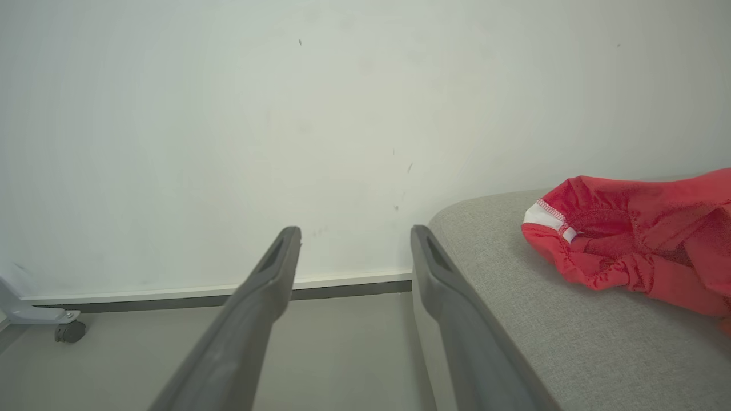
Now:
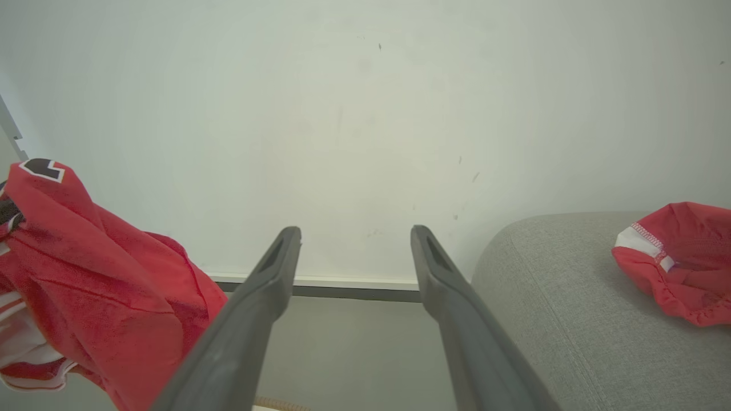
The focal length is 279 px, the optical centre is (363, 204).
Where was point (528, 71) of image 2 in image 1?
[446, 62]
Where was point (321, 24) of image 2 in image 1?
[236, 22]
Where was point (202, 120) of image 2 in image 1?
[120, 131]
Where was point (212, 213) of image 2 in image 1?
[145, 230]
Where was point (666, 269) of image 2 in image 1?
[568, 240]
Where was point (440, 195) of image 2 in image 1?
[379, 188]
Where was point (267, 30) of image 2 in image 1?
[179, 31]
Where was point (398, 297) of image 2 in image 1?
[353, 292]
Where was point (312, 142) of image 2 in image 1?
[243, 146]
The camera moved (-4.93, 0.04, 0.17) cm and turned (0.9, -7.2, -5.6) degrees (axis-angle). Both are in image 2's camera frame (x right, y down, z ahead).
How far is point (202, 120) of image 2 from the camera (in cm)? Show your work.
Same point in image 1: (120, 131)
Lens distortion: too large to triangulate
Depth ≈ 58.7 cm
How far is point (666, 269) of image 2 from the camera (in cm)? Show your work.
Same point in image 1: (568, 240)
Lens distortion: too large to triangulate
Depth ≈ 25.1 cm
